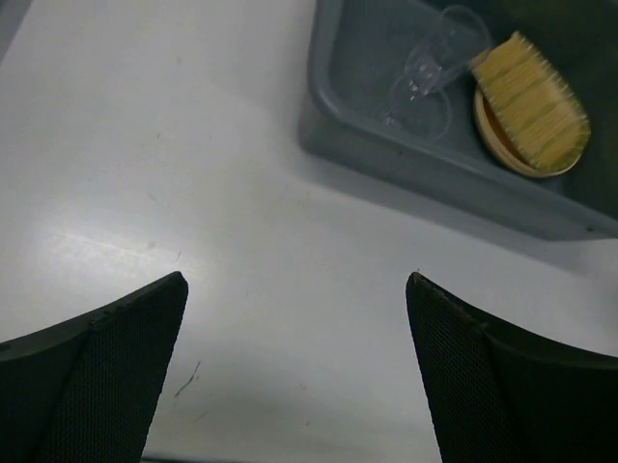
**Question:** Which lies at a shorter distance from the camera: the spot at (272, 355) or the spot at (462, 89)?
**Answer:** The spot at (272, 355)

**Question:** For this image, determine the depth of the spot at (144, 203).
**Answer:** Approximately 39.8 cm

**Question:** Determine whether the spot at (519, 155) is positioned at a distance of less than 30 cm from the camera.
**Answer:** No

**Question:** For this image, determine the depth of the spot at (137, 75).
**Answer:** Approximately 42.0 cm

